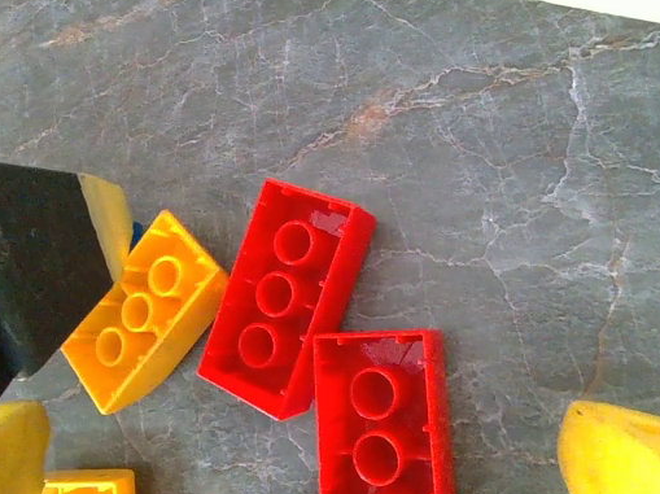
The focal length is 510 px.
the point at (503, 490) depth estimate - 13.7 centimeters
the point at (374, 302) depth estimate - 15.8 centimeters
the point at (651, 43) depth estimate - 13.8 centimeters
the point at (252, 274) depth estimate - 15.6 centimeters
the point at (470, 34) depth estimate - 15.8 centimeters
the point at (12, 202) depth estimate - 12.6 centimeters
